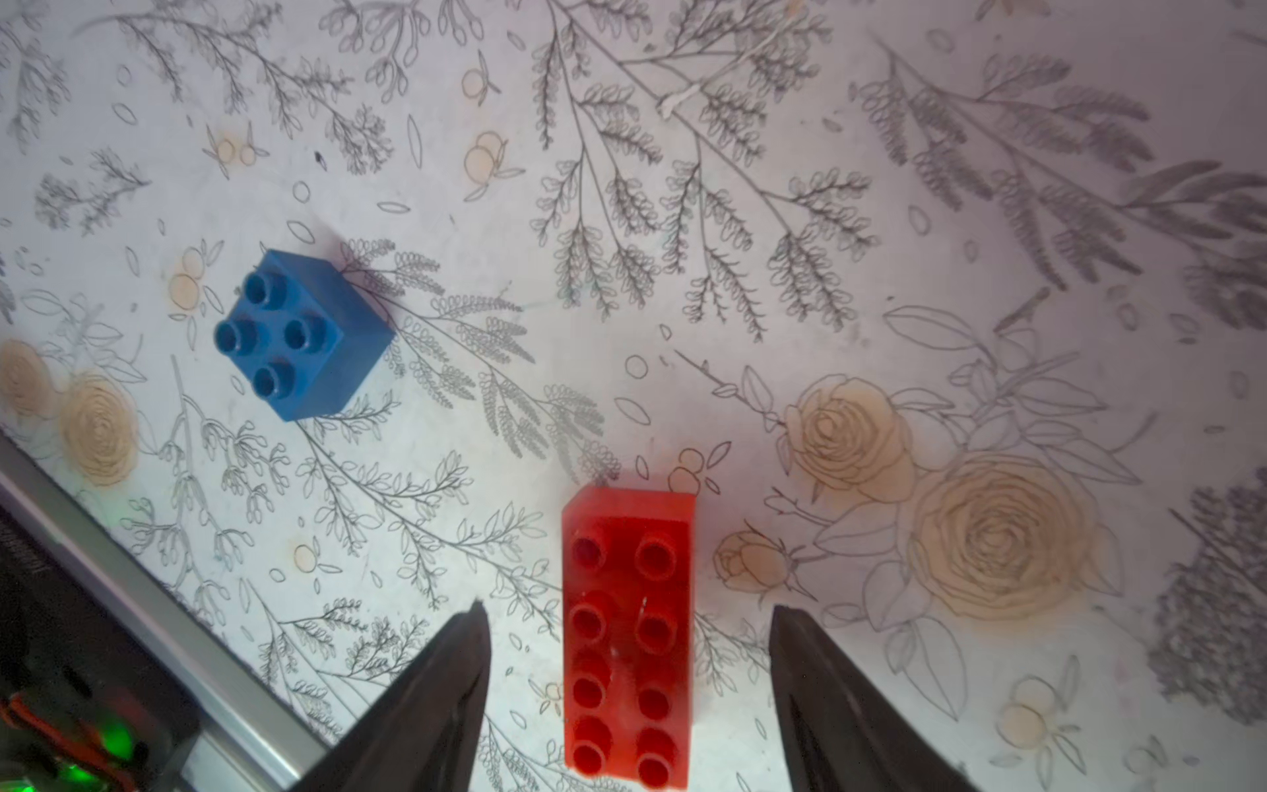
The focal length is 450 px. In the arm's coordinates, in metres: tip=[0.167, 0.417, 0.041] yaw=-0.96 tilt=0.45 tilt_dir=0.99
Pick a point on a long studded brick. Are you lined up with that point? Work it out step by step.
Long studded brick: at (628, 638)
Going straight down, the gripper lands at: (652, 629)
Offset right in the image ≈ -0.006 m
Offset up in the image ≈ -0.005 m
Image right, in the arm's axes = (cos(yaw), sin(yaw)) = (cos(-0.96), sin(-0.96)) = (0.574, -0.819)
Image up, in the arm's axes = (-sin(yaw), cos(yaw)) = (0.819, 0.574)
Move = offset right × image right + offset up × image up = -0.006 × (0.574, -0.819) + (-0.005) × (0.819, 0.574) = (-0.008, 0.002) m
New position = tip + move = (0.167, 0.417) + (-0.008, 0.002) = (0.159, 0.419) m
Length of the move = √((-0.008)² + 0.002²) = 0.008 m
Lined up (within 0.02 m)? 0.008 < 0.02, so yes
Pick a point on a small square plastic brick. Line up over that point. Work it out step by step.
Small square plastic brick: at (301, 334)
Going straight down, the gripper lands at: (652, 629)
Offset right in the image ≈ -0.096 m
Offset up in the image ≈ 0.062 m
Image right, in the arm's axes = (cos(yaw), sin(yaw)) = (cos(-0.96), sin(-0.96)) = (0.574, -0.819)
Image up, in the arm's axes = (-sin(yaw), cos(yaw)) = (0.819, 0.574)
Move = offset right × image right + offset up × image up = -0.096 × (0.574, -0.819) + 0.062 × (0.819, 0.574) = (-0.004, 0.114) m
New position = tip + move = (0.167, 0.417) + (-0.004, 0.114) = (0.163, 0.531) m
Length of the move = √((-0.004)² + 0.114²) = 0.114 m
Lined up before moving (within 0.02 m)? 0.114 ≥ 0.02, so no
